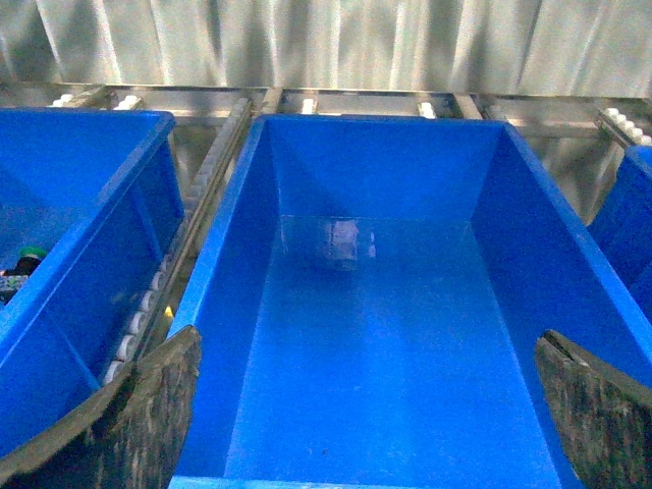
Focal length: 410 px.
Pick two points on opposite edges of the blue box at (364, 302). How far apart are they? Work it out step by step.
Actual size ≈ 36.7 cm
Edge pixels: (181, 302), (634, 302)
Size in the image = 634 − 181 = 453 px
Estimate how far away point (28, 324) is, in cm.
30.7
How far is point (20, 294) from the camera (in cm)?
31.4
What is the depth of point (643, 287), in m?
0.462
